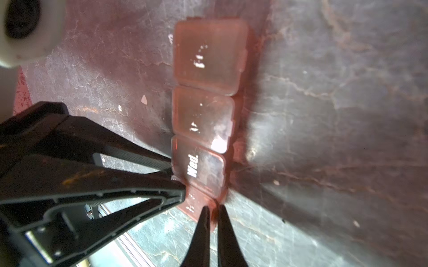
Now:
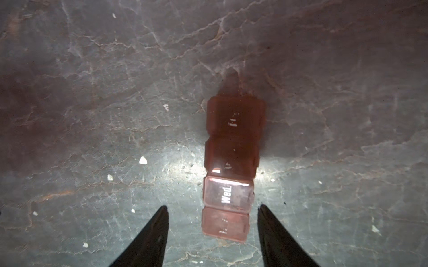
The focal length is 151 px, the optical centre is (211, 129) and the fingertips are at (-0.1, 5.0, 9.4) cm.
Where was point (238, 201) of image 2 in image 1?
[204, 178]
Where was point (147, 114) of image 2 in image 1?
[152, 45]
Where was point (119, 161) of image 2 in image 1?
[126, 94]
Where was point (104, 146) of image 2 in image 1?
[117, 74]
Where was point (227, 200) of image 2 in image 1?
[193, 173]
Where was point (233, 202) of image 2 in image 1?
[200, 178]
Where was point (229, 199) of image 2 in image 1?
[196, 172]
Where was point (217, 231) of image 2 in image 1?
[184, 206]
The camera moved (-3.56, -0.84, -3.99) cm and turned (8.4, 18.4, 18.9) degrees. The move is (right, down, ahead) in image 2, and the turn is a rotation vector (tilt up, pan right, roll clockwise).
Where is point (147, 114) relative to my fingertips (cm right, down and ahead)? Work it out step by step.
Match in image 1: (152, 45)
Lens distortion: small
Corrected for the turn = (152, 45) rotated by (-8.4, -18.4, -18.9) degrees = (66, 92)
Parallax in x = 66 − 147 = -81 px
Pixels from centre = 66 − 211 = -145 px
Depth = (focal length × move right − pixels from centre × move ahead) / parallax = (151 × (-3.56) − (-145) × (-3.99)) / (-81) = (-537.56 − 578.55) / (-81) = -1116.11 / (-81) = 13.8 cm
Right of the camera = (x − centre x) × depth / focal length = (147 − 211) × 13.8 / 151 = -5.8 cm
Down from the camera = (y − centre y) × depth / focal length = (114 − 129) × 13.8 / 151 = -1.4 cm
From the fingertips = (right, down, depth) − fingertips = (-5.8, -1.4, 13.8) − (-0.1, 5.0, 9.4) = (-5.7, -6.4, 4.4) cm
Would the fingertips close on that exact spot? no
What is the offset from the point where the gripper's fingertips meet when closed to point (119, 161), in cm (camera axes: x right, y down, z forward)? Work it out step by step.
Match in image 1: (126, 94)
Lens distortion: small
Corrected for the turn = (126, 94) rotated by (-8.4, -18.4, -18.9) degrees = (41, 157)
Parallax in x = 41 − 119 = -78 px
Pixels from centre = 41 − 211 = -170 px
Depth = (focal length × move right − pixels from centre × move ahead) / parallax = (151 × (-3.56) − (-170) × (-3.99)) / (-78) = (-537.56 − 678.3) / (-78) = -1215.86 / (-78) = 15.6 cm
Right of the camera ≈ -9.6 cm
Down from the camera ≈ 3.1 cm
From the fingertips = (right, down, depth) − fingertips = (-9.6, 3.1, 15.6) − (-0.1, 5.0, 9.4) = (-9.5, -1.9, 6.2) cm
Would the fingertips close on that exact spot? no
